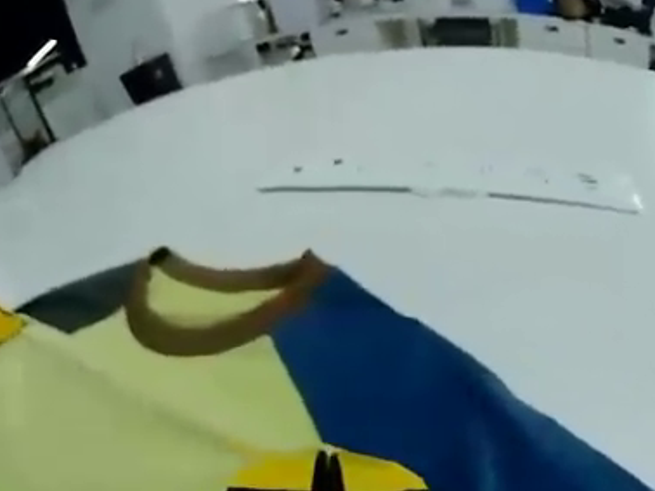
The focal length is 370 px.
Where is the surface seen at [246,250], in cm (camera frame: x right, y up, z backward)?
(-5.2, -0.3, -23.2)

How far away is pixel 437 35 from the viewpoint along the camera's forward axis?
2.532m

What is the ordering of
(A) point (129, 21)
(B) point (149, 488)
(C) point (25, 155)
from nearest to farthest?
(B) point (149, 488) → (A) point (129, 21) → (C) point (25, 155)

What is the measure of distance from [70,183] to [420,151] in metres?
0.616

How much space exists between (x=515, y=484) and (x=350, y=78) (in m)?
0.578

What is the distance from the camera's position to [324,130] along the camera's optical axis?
0.371 metres

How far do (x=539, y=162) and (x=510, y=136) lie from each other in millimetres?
55

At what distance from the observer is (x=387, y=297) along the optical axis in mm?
176

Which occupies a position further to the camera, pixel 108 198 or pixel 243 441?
pixel 108 198

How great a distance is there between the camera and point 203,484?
0.114 m

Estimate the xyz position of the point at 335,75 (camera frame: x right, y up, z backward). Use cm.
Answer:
(1.3, 29.8, -59.5)

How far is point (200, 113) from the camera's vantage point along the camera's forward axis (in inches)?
24.11

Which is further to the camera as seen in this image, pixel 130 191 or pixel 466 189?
pixel 130 191

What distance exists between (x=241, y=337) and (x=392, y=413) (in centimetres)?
8.3

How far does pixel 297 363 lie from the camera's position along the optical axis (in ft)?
0.501

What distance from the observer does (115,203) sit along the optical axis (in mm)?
378

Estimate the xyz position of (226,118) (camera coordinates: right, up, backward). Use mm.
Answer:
(-153, 197, -526)

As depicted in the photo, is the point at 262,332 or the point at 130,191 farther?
the point at 130,191

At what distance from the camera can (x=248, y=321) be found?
7.00 inches

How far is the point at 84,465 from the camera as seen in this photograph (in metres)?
0.124

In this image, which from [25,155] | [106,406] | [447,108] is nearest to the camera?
[106,406]

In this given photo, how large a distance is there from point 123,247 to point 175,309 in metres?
0.129

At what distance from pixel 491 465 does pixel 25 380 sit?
0.280m
